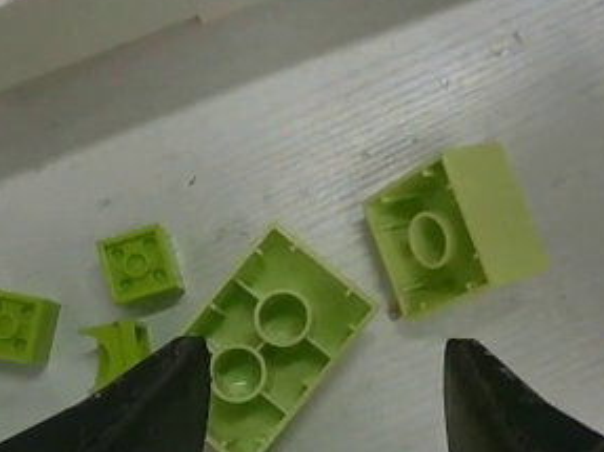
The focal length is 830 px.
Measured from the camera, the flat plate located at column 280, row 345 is 7.2 inches away.
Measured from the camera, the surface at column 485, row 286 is 6.7 inches away.
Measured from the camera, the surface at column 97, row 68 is 8.7 inches away.
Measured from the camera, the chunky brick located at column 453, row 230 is 7.1 inches away.
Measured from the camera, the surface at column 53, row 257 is 8.4 inches away.
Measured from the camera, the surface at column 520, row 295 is 8.0 inches away.
